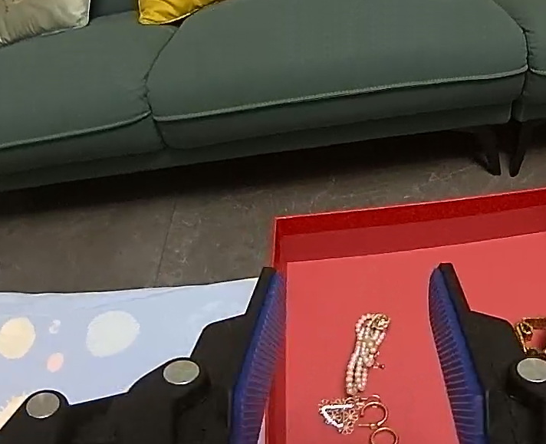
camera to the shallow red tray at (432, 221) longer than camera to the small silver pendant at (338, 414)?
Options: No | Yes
Yes
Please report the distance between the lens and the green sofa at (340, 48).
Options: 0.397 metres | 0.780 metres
0.780 metres
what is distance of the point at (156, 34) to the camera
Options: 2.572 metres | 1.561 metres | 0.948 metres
0.948 metres
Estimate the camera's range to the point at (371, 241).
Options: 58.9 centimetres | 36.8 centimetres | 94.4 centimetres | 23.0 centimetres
36.8 centimetres
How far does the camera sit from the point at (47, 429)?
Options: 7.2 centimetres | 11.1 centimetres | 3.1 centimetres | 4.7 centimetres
7.2 centimetres
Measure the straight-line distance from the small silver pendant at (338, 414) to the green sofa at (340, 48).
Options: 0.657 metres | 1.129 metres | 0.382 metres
0.657 metres
